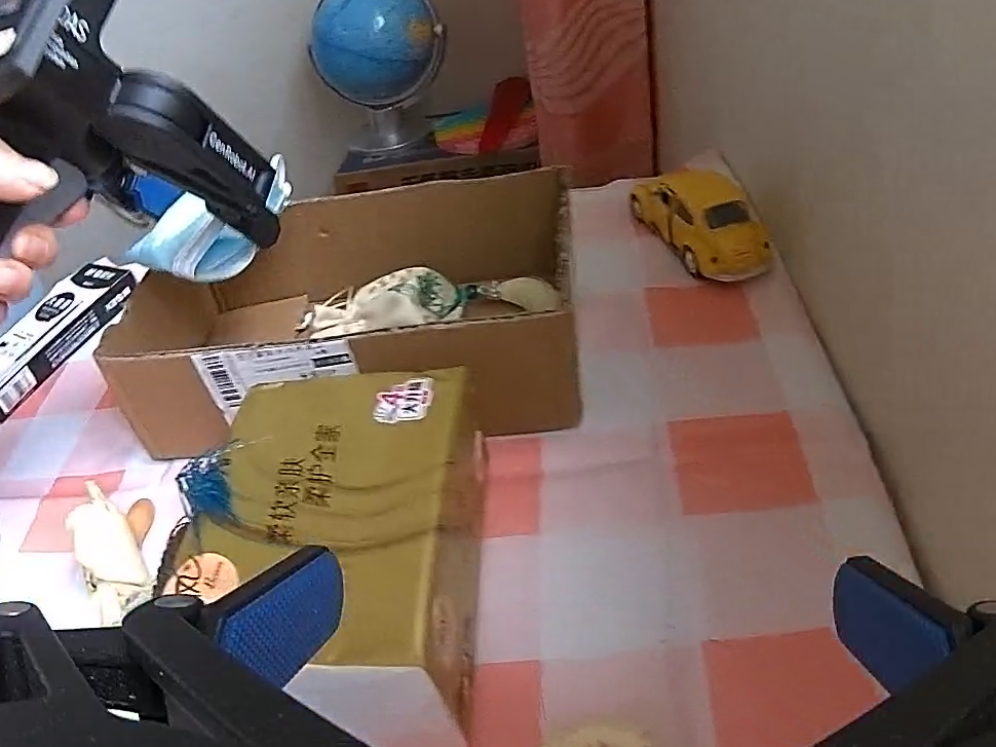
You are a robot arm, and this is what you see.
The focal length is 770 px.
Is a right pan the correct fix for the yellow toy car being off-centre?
yes
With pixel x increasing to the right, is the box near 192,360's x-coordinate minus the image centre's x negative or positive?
negative
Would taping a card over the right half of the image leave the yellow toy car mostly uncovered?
no
